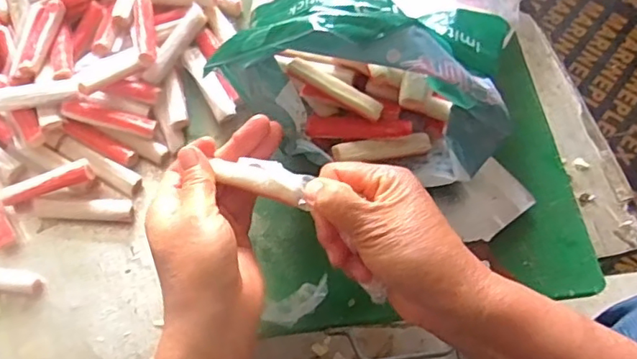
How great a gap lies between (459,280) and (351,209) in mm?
75

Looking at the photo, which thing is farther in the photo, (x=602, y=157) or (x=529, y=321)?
(x=602, y=157)

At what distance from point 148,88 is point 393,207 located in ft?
0.963

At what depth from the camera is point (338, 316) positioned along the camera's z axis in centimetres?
44.1

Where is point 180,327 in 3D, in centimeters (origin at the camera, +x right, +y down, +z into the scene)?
(-8.1, 8.7, 32.1)

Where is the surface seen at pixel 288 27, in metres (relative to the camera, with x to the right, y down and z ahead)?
(-0.022, -0.108, 0.398)

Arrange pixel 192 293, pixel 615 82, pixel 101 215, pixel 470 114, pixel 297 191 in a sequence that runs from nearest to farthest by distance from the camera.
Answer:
pixel 192 293, pixel 297 191, pixel 470 114, pixel 101 215, pixel 615 82

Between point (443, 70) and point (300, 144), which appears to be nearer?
point (443, 70)

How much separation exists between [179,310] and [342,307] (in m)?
0.159

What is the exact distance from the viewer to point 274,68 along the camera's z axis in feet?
1.519

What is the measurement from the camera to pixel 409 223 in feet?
1.109

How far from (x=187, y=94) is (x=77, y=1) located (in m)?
0.154

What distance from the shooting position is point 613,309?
454mm

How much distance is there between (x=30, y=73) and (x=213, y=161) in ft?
0.823

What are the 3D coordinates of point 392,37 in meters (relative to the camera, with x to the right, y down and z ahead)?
(0.049, -0.095, 0.383)

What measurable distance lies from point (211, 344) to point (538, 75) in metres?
0.408

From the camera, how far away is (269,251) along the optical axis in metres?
0.464

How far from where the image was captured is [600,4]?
1.108 m

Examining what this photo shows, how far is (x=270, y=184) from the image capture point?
372 mm

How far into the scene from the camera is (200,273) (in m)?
0.321

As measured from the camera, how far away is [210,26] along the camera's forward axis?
54.1 cm

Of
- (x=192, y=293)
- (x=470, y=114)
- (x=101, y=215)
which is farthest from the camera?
(x=101, y=215)
